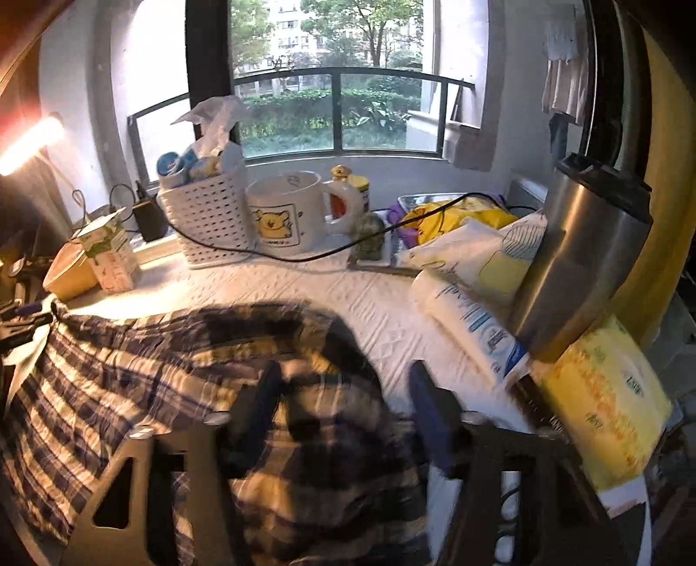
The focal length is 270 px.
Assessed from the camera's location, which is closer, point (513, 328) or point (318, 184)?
point (513, 328)

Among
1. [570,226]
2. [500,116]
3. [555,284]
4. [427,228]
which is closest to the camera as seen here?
[570,226]

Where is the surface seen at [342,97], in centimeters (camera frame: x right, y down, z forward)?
(-2.0, -130.7, 139.0)

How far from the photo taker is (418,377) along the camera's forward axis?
0.314 ft

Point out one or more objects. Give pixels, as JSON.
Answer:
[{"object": "plaid pants", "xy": [130, 383]}]

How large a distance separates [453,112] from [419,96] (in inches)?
11.09

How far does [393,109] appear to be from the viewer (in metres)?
1.52

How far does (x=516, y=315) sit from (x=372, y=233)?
0.15m

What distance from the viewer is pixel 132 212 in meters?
0.29

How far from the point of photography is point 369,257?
0.28 m

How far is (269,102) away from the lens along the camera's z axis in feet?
4.46

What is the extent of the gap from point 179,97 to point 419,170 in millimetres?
1737

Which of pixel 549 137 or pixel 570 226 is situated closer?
pixel 570 226

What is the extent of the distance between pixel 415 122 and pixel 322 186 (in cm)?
184.6

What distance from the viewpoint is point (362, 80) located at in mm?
1324

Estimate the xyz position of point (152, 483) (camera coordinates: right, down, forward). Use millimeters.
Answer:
(-52, 50, 45)

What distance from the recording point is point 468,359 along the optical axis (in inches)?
7.49

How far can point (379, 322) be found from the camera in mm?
226
